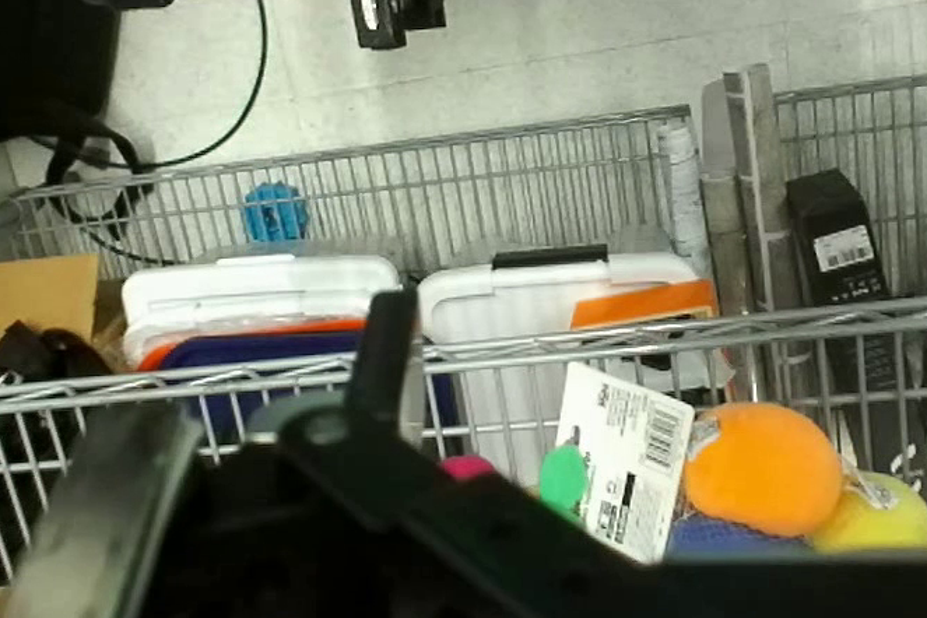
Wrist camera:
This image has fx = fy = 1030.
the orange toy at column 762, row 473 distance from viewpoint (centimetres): 52.9
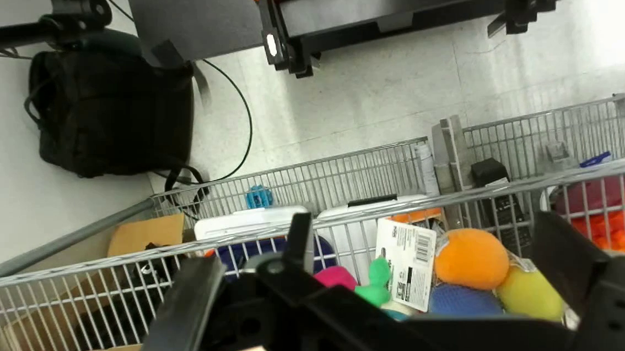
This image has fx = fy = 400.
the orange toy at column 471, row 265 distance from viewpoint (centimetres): 44.7
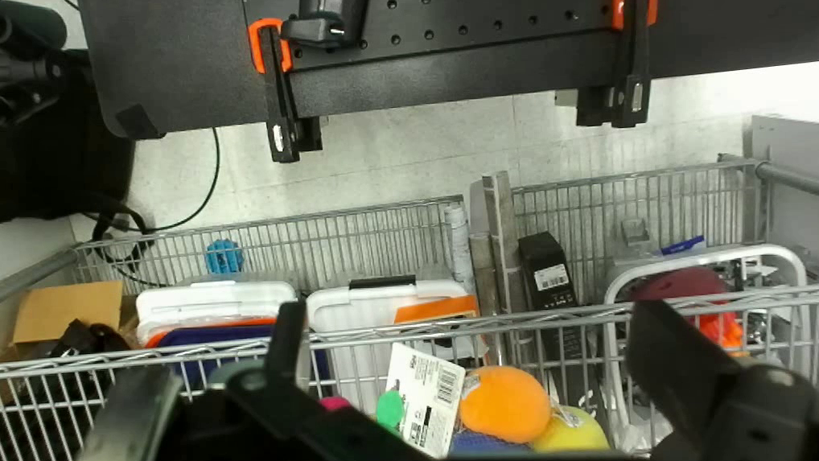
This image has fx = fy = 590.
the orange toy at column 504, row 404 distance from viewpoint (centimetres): 52.9
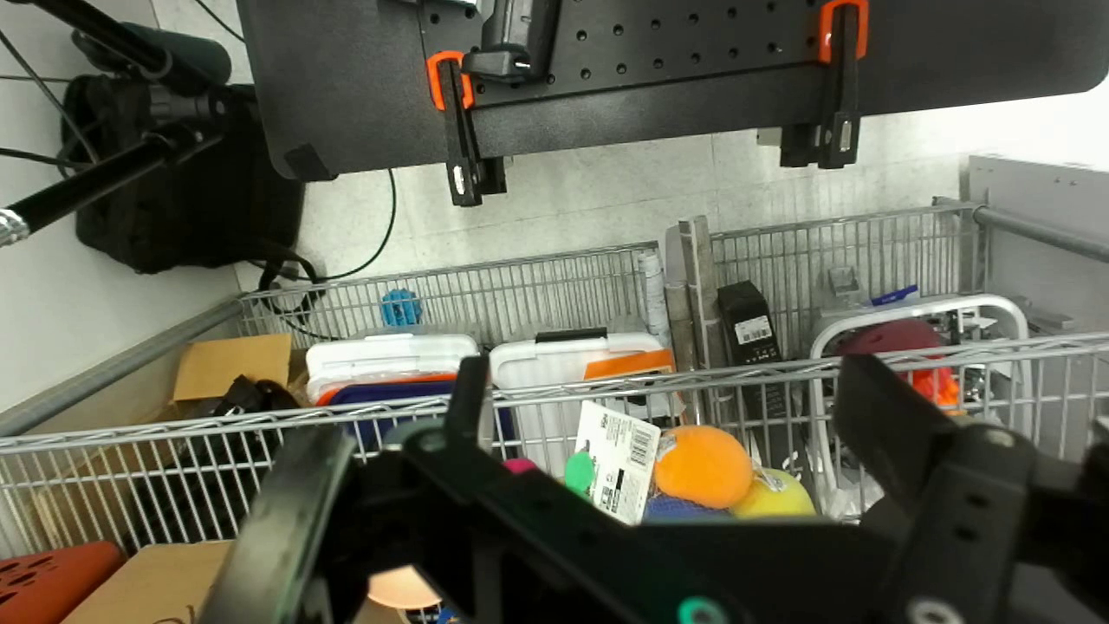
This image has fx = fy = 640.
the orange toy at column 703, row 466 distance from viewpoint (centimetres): 52.9
